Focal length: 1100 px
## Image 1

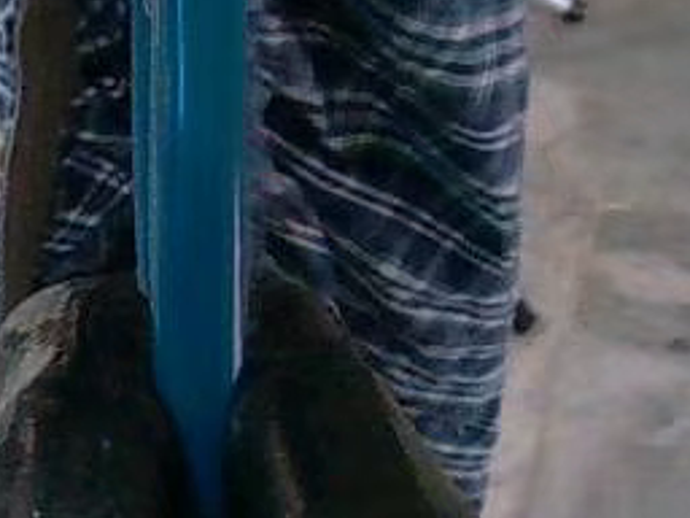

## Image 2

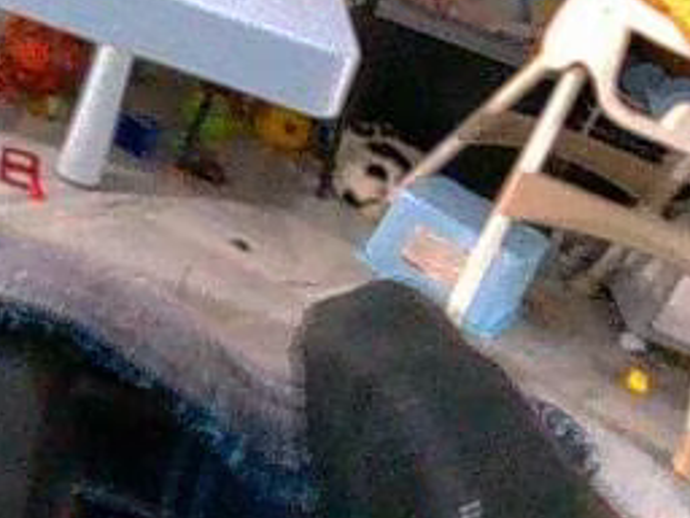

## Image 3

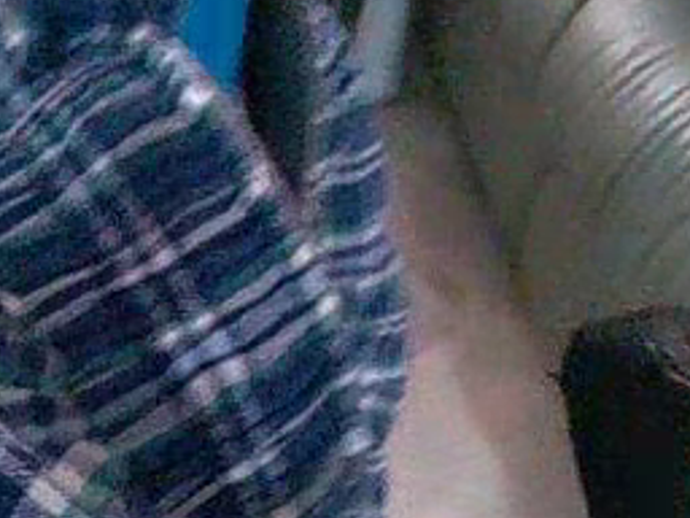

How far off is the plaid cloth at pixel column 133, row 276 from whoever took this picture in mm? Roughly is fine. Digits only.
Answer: 108
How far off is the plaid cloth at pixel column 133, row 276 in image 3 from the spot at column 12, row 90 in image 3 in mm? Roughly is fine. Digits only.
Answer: 26
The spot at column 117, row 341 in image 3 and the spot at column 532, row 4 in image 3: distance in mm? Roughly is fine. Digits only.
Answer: 908
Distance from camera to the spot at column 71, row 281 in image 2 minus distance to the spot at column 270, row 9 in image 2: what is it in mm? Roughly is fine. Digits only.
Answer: -638
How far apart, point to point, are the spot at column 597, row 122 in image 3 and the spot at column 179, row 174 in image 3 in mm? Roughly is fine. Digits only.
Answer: 787
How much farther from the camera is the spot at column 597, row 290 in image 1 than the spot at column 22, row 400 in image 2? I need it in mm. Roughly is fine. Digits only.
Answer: 1068
